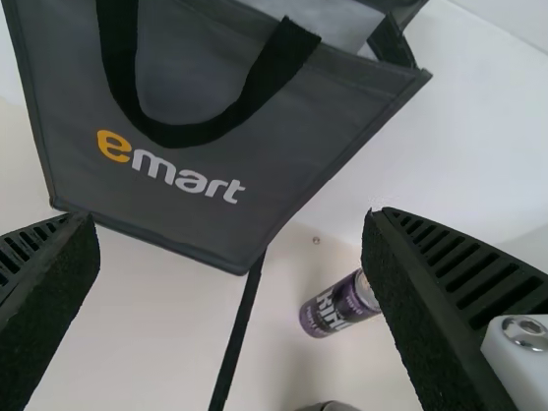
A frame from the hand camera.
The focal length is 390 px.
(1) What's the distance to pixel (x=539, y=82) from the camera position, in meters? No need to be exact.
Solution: roughly 0.39 m
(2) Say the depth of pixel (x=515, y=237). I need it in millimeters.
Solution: roughly 574 mm
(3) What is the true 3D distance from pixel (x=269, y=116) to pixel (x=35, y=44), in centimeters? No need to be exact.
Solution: roughly 19 cm
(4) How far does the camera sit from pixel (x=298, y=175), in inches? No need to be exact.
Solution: roughly 14 in
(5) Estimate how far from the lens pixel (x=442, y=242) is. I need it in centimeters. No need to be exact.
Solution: roughly 9 cm
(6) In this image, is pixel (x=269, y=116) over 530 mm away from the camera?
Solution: no
